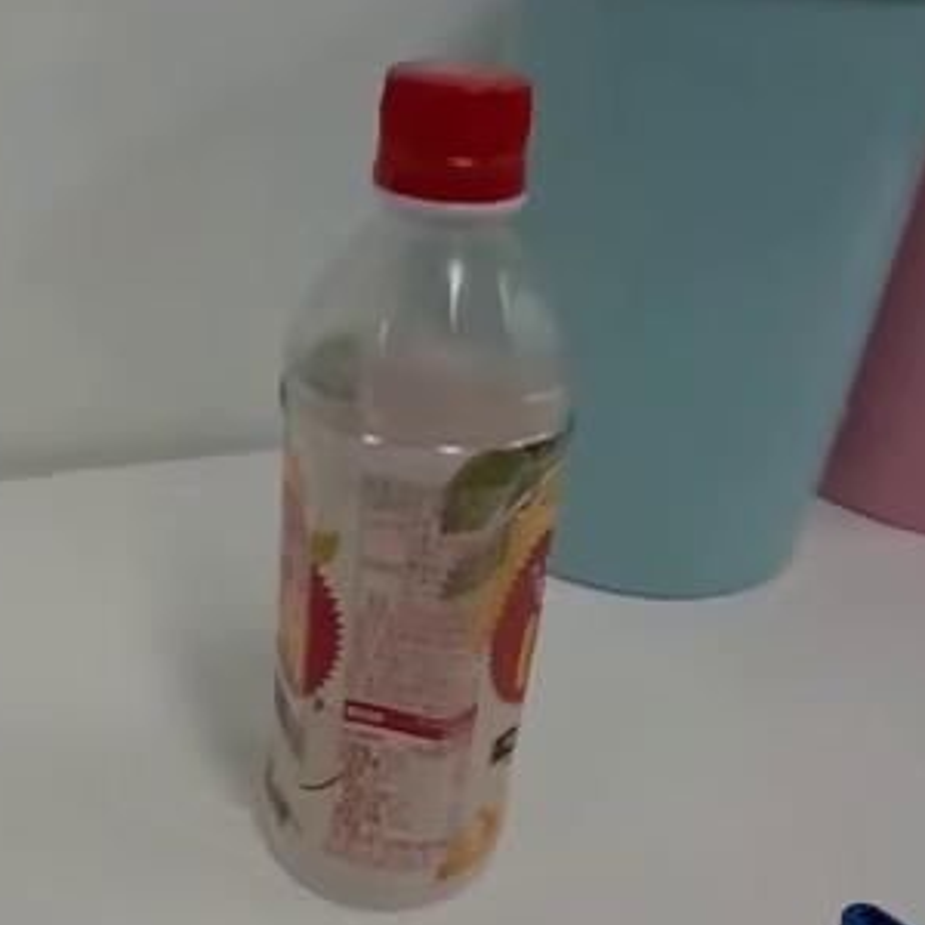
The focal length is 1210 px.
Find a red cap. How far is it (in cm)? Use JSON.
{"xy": [451, 134], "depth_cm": 23.7}
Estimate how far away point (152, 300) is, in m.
0.497
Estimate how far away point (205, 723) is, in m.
0.386
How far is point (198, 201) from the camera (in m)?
0.482
